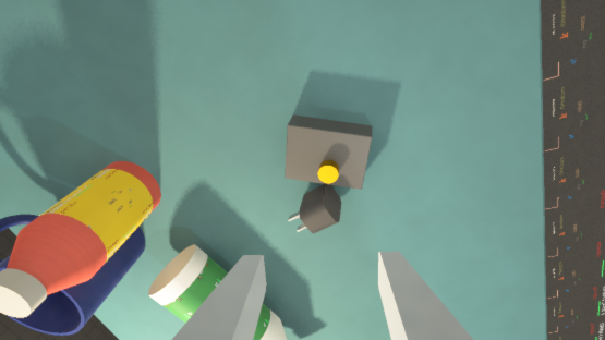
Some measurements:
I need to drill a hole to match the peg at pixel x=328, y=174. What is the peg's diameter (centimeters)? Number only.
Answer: 1.5
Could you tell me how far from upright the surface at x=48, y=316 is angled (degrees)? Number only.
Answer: 0
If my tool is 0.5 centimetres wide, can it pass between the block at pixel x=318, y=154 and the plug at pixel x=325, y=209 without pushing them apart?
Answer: Yes.
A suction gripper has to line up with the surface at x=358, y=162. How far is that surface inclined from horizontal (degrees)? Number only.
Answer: 0
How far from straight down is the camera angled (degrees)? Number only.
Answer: 30
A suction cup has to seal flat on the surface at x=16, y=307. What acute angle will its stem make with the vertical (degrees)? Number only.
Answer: 0
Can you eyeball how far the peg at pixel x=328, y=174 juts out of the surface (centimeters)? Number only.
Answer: 0.9
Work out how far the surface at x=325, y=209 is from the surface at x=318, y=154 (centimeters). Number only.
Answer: 4.3
